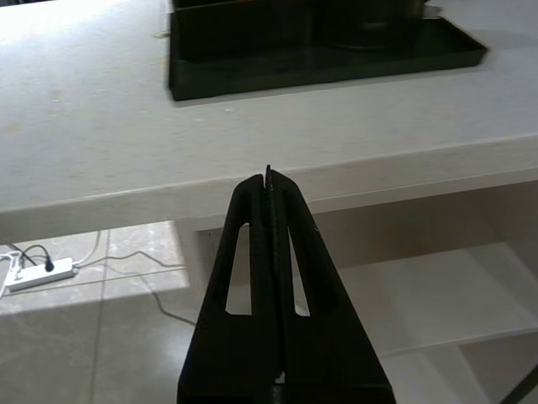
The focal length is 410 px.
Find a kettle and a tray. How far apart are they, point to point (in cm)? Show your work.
Kettle: at (369, 7), depth ≈ 45.8 cm
Tray: at (444, 48), depth ≈ 46.8 cm
Difference across the image ≈ 10.1 cm
Depth difference = 46.8 − 45.8 = 1.0 cm
Straight-line distance = √(difference across the image² + depth difference²) = √(10.1² + 1.0²) = 10.1 cm
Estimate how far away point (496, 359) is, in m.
0.822
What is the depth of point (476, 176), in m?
0.367
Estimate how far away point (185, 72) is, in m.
0.475
